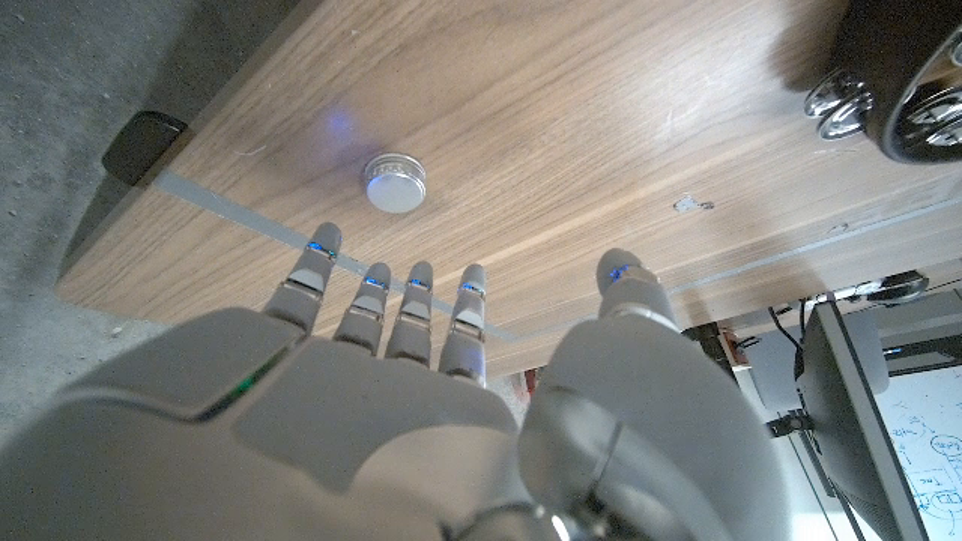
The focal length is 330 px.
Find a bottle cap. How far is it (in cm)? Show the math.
Location: (394, 187)
Endpoints: (366, 184), (424, 184)
Apparent size = 424 - 366 = 58 px
Actual size ≈ 3.5 cm
Depth = focal length × actual size / apparent size = 330 × 3.5 / 58 = 19.9 cm
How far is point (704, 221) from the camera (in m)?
0.31
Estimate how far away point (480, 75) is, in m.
0.16
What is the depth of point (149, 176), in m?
0.19
